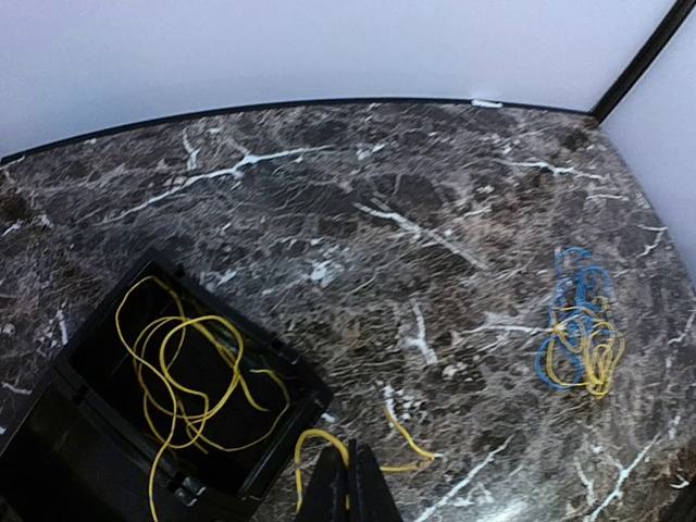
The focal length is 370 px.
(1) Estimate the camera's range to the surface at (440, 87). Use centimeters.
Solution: Somewhere near 55.1 cm.
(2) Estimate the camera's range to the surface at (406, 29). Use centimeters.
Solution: Somewhere near 43.2 cm.
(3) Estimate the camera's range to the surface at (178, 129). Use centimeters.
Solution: Somewhere near 41.7 cm.
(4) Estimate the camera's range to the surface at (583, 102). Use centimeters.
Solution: Somewhere near 66.9 cm.
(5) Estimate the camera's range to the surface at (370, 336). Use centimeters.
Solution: Somewhere near 34.7 cm.
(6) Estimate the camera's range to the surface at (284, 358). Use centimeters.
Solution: Somewhere near 24.8 cm.
